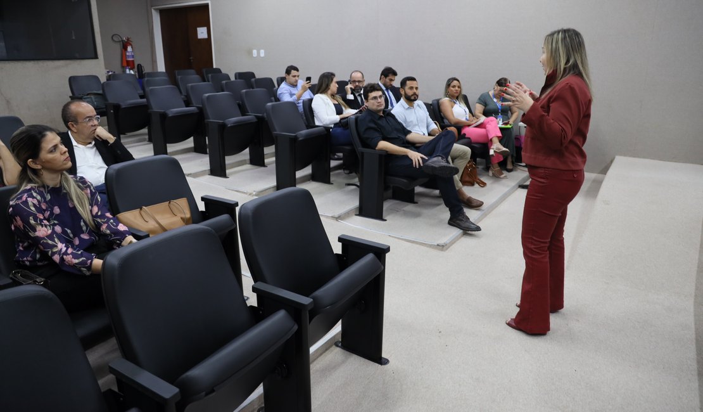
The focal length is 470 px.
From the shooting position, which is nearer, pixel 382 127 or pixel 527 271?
pixel 527 271

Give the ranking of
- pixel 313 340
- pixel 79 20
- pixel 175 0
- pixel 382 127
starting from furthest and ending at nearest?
pixel 175 0
pixel 79 20
pixel 382 127
pixel 313 340

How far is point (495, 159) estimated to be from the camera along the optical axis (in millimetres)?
5312

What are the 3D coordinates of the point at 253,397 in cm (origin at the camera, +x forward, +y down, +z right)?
(176, 71, -37)

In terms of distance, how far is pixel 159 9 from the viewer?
1049 cm

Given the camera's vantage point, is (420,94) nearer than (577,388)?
No

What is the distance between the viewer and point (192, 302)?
142cm

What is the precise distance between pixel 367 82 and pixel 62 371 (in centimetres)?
696

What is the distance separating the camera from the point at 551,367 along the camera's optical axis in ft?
6.83

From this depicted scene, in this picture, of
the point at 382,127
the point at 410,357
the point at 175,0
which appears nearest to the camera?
the point at 410,357

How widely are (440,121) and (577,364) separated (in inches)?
147

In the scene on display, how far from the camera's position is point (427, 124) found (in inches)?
184

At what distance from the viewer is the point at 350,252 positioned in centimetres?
200

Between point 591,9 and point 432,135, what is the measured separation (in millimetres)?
2731

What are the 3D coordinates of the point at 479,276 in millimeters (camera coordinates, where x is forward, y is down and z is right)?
(2969, 445, 804)

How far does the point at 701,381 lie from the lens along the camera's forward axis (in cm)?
201

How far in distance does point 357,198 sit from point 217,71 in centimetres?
595

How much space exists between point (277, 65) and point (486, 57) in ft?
13.0

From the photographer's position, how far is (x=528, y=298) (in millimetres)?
2281

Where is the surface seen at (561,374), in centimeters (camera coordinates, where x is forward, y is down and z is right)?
(204, 73, 91)

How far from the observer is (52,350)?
3.64 ft

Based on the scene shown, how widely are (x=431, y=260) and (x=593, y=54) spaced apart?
405cm

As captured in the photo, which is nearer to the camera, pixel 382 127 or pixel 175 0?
pixel 382 127
